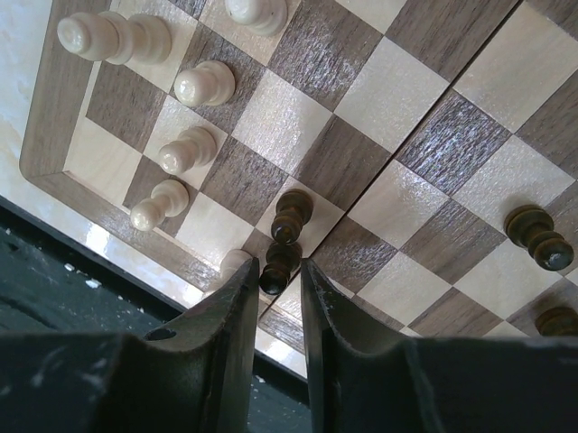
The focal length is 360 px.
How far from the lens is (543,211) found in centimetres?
13.0

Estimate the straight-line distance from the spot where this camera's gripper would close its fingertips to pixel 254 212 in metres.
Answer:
0.028

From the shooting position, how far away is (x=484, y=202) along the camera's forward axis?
13.7 centimetres

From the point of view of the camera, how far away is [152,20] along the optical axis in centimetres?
12.7

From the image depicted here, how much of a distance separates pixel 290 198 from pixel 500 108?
0.274 feet

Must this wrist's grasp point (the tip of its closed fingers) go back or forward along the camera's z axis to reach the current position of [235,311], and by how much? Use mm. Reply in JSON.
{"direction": "back", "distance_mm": 60}

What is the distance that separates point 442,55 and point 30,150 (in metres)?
0.185

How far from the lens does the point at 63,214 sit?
0.215 metres

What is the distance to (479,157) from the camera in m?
0.130

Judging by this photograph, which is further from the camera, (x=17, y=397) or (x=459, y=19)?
(x=459, y=19)

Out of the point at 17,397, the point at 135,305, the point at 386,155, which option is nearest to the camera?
the point at 17,397

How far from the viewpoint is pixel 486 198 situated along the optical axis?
136 millimetres

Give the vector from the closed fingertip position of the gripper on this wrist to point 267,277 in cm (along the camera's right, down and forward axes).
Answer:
(-0.5, 0.3, -0.9)

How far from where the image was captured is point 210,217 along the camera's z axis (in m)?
0.165

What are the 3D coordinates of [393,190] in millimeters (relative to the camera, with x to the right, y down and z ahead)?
(42, -11, 142)

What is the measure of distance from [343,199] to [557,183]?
0.258 ft

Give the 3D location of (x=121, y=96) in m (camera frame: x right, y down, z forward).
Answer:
(-0.070, -0.052, 0.148)

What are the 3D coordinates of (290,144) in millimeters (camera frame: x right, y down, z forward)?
(1, -30, 142)

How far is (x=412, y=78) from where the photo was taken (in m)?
0.123

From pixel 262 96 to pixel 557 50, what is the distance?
0.099 m

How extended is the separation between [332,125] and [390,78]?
2.6 cm

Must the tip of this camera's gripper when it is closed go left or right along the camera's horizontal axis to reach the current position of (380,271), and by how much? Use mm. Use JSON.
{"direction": "right", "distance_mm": 45}

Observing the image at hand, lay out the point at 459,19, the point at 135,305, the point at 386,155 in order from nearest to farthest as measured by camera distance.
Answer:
1. the point at 459,19
2. the point at 386,155
3. the point at 135,305

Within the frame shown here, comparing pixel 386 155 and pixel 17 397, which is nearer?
pixel 17 397

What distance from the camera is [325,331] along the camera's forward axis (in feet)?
0.253

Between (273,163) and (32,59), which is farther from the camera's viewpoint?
(32,59)

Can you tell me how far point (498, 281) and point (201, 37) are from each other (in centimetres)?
15.7
